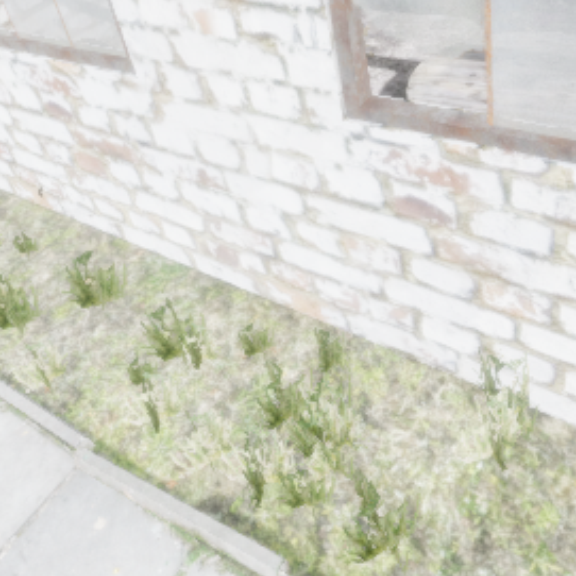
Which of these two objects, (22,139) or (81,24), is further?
(81,24)

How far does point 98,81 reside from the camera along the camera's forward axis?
181 inches

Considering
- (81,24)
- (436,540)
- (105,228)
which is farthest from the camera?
(81,24)

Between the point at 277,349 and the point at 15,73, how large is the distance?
3.00m

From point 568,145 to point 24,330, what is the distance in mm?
4267

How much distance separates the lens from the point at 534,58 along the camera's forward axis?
15.7 ft

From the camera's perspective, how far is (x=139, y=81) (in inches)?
170

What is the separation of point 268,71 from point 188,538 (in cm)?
259

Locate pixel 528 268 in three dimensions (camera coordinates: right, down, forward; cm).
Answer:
(120, -13, 347)

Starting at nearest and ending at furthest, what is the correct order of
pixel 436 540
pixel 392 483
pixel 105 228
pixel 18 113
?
pixel 436 540 < pixel 392 483 < pixel 18 113 < pixel 105 228

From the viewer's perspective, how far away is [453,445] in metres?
4.17

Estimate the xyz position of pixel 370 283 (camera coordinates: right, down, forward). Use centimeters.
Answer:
(52, -7, 433)

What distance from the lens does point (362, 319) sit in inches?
184

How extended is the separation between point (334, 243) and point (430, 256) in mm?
673

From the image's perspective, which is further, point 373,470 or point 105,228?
point 105,228

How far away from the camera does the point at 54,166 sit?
592cm

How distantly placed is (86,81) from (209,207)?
1271 millimetres

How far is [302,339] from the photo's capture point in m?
4.91

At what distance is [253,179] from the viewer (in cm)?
430

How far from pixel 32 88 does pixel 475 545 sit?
4.36 meters

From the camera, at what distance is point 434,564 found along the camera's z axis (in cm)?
377

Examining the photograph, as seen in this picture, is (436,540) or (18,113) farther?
(18,113)

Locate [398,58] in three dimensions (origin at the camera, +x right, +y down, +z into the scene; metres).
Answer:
(1.14, -2.38, 6.67)
